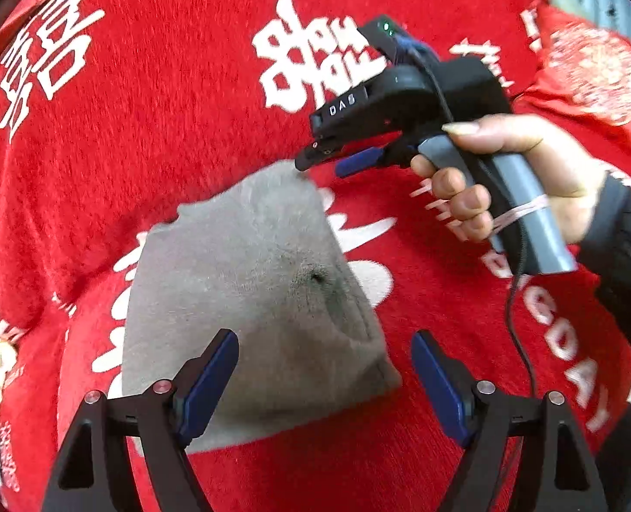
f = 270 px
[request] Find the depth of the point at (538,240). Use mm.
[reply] 109 mm
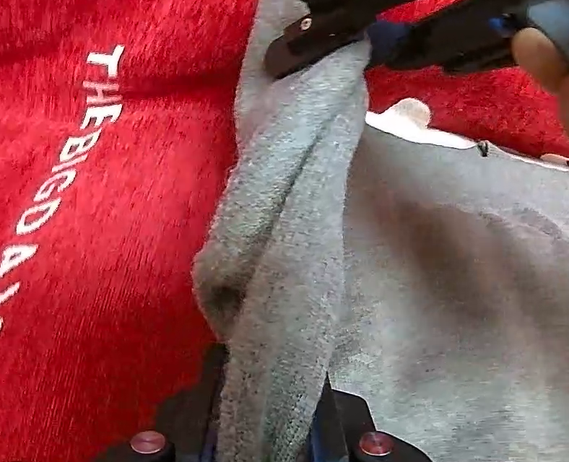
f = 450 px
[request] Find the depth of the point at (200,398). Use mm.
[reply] 93 mm
